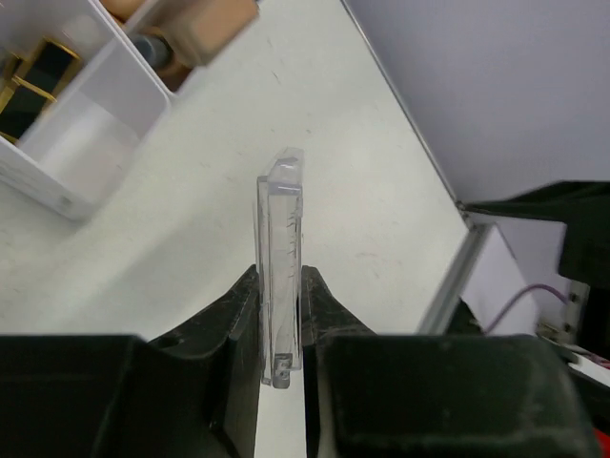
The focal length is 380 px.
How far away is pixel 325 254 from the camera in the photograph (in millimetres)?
427

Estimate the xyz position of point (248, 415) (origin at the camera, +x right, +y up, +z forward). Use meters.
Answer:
(-0.012, -0.045, 0.091)

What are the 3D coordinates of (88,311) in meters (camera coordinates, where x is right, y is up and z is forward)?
(-0.156, -0.059, 0.276)

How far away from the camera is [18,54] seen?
0.807 feet

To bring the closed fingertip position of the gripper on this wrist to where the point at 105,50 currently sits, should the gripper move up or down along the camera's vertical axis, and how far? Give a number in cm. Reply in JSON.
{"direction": "up", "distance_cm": 12.7}

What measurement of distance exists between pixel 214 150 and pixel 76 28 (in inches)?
5.93

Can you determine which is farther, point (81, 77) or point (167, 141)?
point (167, 141)

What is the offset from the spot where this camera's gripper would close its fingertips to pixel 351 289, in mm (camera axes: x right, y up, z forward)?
(69, -51, 294)

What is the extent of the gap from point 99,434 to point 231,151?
14.08 inches

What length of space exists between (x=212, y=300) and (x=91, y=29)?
22.1cm

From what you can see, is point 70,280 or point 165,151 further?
point 165,151

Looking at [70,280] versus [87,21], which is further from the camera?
[70,280]

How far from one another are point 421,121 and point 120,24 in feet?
1.61

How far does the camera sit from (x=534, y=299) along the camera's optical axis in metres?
0.74

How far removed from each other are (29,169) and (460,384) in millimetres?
240

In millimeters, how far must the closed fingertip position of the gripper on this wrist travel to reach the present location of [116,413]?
115

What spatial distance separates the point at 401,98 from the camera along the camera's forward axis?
619 mm

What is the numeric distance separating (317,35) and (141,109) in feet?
0.95

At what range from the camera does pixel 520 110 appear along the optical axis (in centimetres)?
53.7

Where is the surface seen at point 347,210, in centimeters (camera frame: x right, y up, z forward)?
(6.1, 2.7, 45.9)

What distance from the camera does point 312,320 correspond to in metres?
0.09

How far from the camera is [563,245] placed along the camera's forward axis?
0.23m

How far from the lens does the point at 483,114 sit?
0.57 meters

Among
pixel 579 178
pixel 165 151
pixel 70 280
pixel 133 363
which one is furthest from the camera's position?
pixel 579 178

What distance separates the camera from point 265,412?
0.35 meters

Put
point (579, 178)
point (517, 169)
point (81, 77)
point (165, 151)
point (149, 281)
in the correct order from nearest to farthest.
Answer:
point (81, 77) < point (149, 281) < point (165, 151) < point (579, 178) < point (517, 169)

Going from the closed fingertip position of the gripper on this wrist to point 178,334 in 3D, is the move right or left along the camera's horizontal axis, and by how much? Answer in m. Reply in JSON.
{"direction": "left", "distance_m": 0.020}
